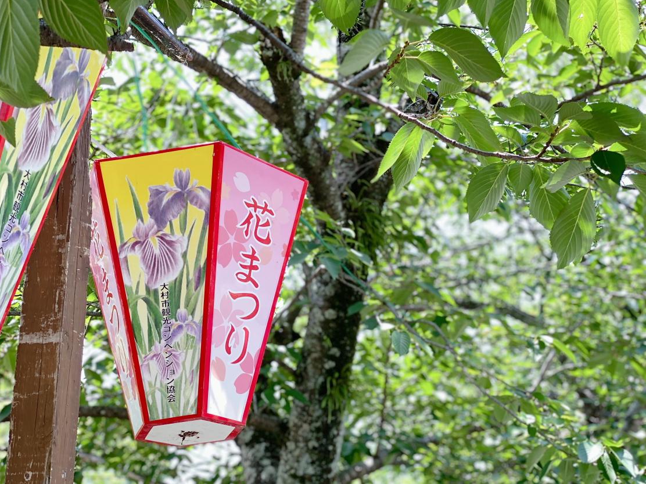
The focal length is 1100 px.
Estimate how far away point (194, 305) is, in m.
1.420
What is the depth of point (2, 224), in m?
1.261
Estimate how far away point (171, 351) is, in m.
1.420
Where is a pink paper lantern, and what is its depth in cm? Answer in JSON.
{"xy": [190, 282], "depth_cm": 142.6}
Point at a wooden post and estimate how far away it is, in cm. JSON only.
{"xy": [53, 335], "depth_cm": 147.7}
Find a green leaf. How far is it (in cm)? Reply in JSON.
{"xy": [574, 229], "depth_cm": 139.8}
